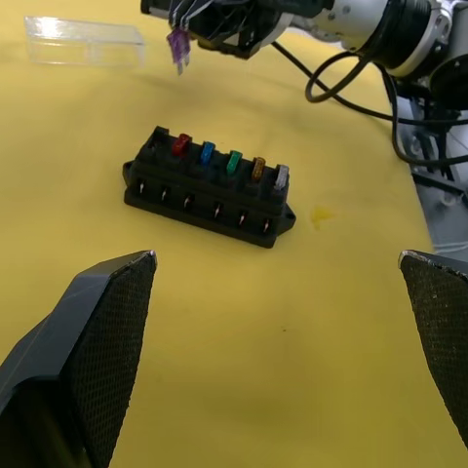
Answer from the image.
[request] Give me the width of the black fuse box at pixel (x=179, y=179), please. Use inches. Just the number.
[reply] 1.9
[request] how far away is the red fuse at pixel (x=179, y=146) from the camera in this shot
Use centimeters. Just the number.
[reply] 22.9
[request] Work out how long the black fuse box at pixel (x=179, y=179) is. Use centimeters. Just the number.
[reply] 10.6
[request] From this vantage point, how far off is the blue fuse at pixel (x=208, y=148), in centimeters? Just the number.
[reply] 23.5
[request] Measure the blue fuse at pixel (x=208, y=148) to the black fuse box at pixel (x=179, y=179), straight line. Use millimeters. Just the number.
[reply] 27
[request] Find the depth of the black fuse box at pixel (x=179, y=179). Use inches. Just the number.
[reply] 8.9
